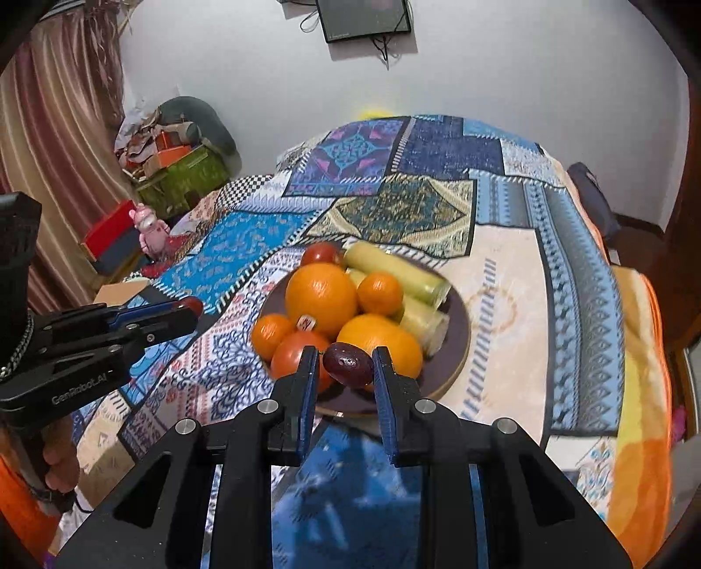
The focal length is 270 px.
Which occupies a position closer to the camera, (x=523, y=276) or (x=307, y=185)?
(x=523, y=276)

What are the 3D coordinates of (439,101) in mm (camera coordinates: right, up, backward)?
(462, 906, -1001)

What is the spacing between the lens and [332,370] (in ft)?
0.387

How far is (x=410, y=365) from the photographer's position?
168mm

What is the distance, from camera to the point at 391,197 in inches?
16.29

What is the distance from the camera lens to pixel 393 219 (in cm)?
37.6

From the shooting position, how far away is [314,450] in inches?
6.74

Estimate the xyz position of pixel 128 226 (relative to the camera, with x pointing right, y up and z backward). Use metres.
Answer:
(-0.823, 0.246, -0.778)

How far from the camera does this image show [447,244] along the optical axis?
1.066 feet

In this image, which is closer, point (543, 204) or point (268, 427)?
point (268, 427)

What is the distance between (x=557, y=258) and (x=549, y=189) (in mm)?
197

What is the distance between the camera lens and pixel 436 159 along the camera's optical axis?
1.444 feet

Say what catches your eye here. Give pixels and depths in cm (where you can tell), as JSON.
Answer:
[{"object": "screen", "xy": [363, 17]}, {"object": "dark round plate", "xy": [458, 324], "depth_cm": 22.4}, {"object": "pink toy", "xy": [151, 230], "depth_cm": 79.5}]

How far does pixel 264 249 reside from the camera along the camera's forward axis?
385 mm

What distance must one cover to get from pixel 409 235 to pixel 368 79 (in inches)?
45.58

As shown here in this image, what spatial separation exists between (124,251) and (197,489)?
1103 millimetres

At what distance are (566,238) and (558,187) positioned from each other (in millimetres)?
163

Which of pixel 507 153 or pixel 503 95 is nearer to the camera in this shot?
pixel 507 153
